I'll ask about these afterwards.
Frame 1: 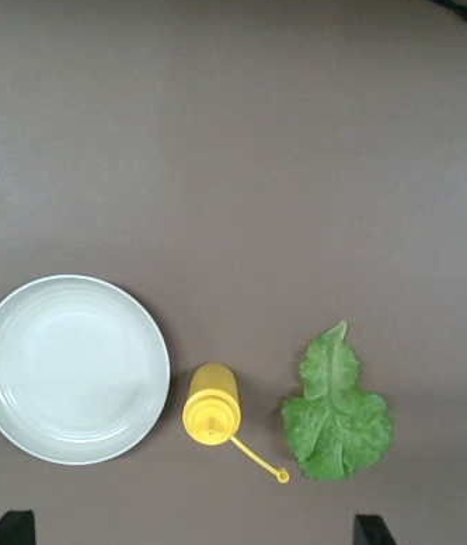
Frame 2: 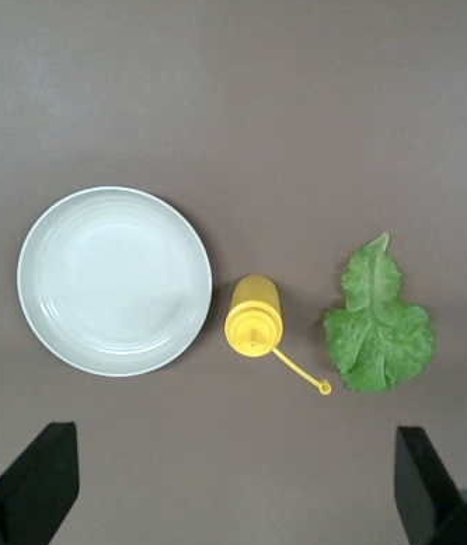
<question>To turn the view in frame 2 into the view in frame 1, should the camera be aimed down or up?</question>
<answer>up</answer>
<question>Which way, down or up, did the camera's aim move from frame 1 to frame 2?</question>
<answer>down</answer>
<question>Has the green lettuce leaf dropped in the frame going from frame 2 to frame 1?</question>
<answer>yes</answer>
